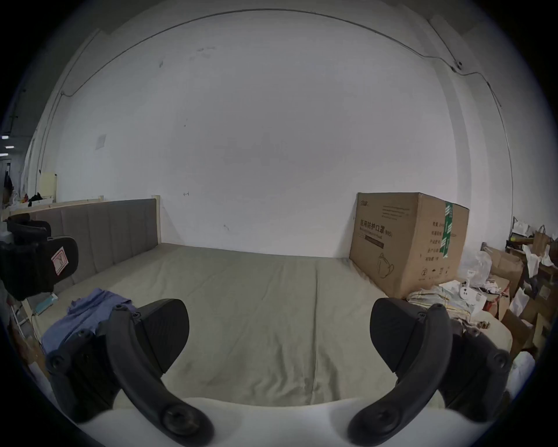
distance from camera to the point at 165,251? Spell it out.
Ninety-four centimetres
What distance separates the point at 353,318 from the point at 276,114? Spell it out.
One hundred twenty-six centimetres
how far between the point at 259,255 and the point at 262,148
Spell it out.
Seventy-three centimetres
